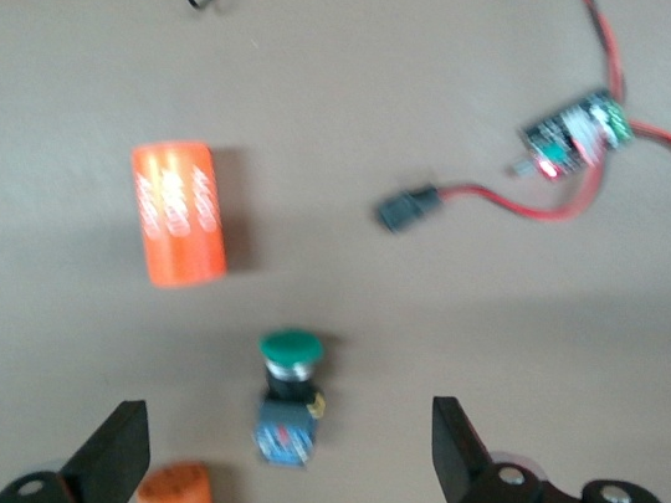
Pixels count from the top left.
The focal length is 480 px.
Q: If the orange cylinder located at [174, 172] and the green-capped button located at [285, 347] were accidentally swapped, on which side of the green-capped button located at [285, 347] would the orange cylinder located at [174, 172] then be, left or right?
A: Right.
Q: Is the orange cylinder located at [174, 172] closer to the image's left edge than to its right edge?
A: Yes.
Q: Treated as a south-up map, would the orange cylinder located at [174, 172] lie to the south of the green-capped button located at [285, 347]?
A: Yes.
